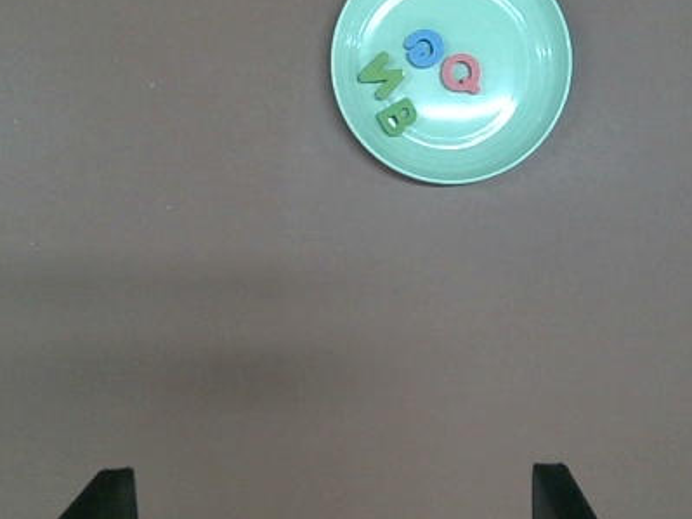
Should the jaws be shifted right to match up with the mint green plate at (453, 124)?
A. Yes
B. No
A

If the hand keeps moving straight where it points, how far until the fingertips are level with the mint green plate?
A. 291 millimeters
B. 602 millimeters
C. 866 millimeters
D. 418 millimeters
D

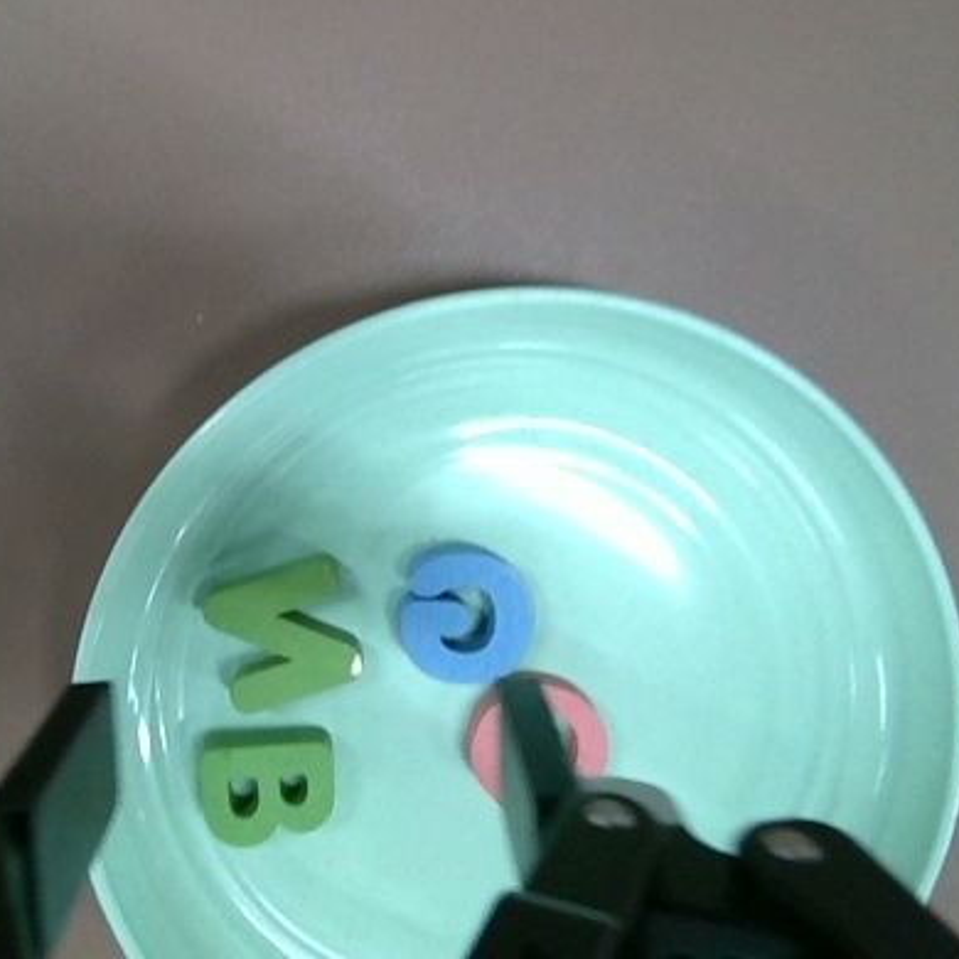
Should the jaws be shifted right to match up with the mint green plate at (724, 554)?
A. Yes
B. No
A

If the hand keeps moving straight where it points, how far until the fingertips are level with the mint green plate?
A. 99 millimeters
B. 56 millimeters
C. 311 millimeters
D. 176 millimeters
B

